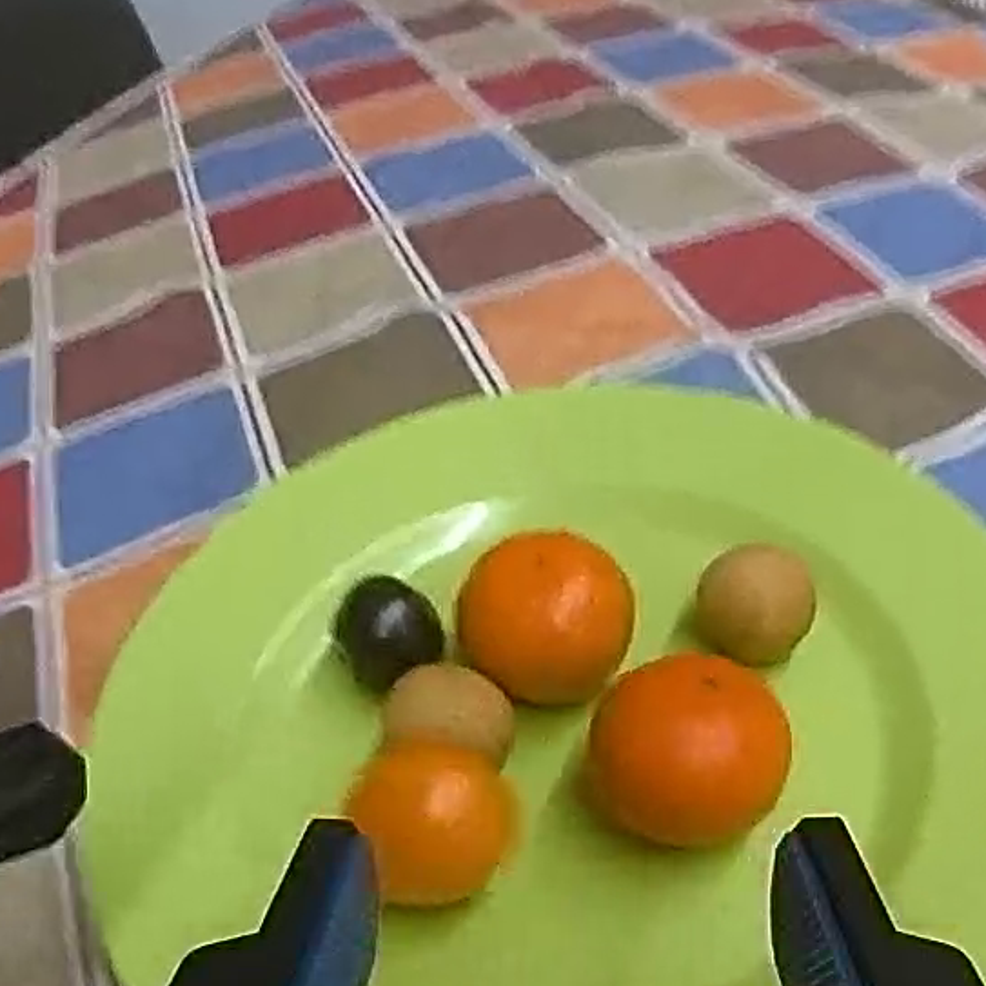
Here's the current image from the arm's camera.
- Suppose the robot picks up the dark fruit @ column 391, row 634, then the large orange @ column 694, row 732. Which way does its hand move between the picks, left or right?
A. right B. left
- A
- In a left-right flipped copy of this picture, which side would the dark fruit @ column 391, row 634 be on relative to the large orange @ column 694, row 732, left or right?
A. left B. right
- B
